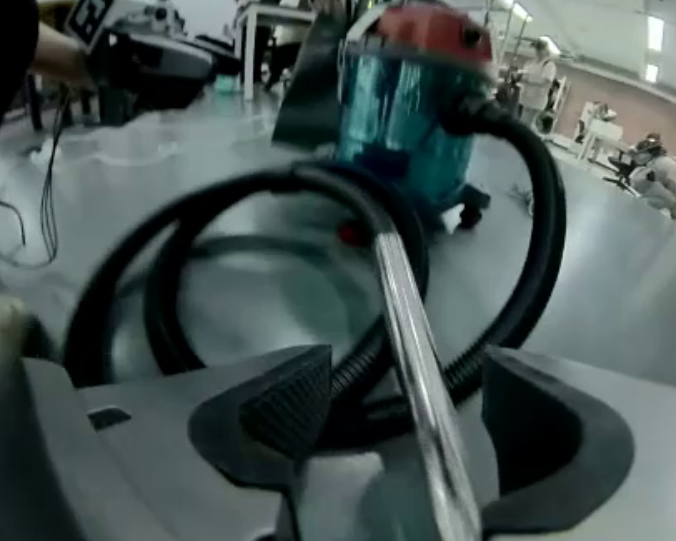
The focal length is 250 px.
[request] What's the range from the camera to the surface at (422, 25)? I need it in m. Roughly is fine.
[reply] The depth is 0.26 metres.
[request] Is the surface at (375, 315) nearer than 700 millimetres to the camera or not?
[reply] Yes.
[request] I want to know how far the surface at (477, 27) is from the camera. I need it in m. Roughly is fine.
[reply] About 0.25 metres.
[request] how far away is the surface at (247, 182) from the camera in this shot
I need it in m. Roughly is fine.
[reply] The depth is 0.43 metres.
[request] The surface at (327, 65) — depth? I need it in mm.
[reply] It's 521 millimetres away.
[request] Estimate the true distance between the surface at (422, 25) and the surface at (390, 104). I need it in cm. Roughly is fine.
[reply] Looks like 14 centimetres.
